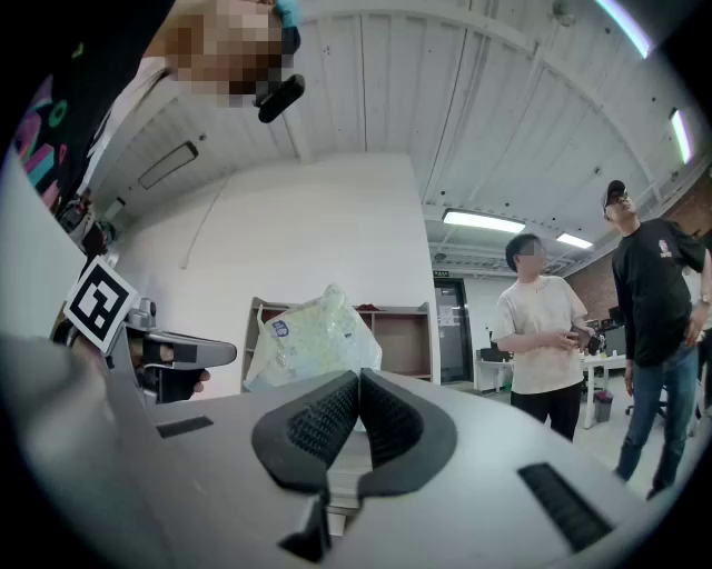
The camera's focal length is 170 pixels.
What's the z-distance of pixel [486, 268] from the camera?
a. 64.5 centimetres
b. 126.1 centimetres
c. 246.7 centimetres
c.
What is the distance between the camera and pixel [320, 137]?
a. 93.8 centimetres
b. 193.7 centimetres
a.
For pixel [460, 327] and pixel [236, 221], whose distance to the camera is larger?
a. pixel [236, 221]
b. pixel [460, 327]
b.
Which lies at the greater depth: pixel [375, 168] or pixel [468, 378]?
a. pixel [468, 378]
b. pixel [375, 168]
a.
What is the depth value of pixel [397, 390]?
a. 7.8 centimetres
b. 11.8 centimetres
a.
